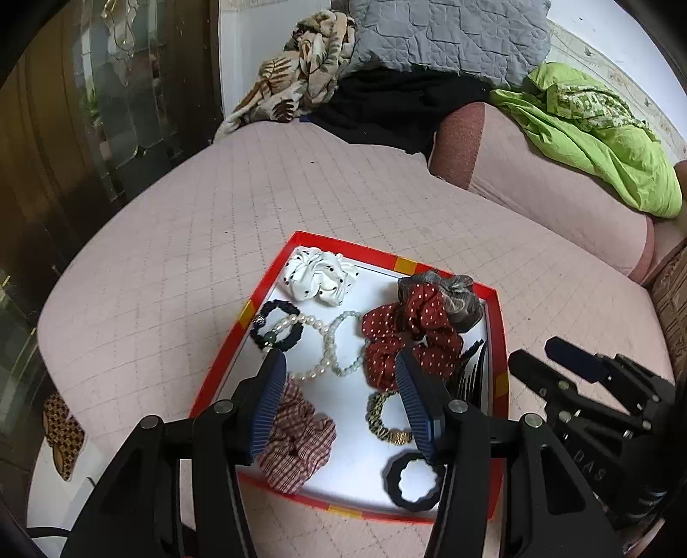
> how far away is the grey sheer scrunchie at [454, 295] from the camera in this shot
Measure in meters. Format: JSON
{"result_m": 0.222}
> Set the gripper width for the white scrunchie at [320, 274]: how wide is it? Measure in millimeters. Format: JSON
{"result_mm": 47}
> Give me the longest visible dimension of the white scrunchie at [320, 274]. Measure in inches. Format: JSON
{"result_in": 3.1}
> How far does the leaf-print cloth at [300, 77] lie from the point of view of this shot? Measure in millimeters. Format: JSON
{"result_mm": 555}
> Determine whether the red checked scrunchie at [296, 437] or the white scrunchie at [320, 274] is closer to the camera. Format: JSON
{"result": "red checked scrunchie"}
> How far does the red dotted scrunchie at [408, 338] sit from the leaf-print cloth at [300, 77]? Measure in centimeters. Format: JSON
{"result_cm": 72.6}
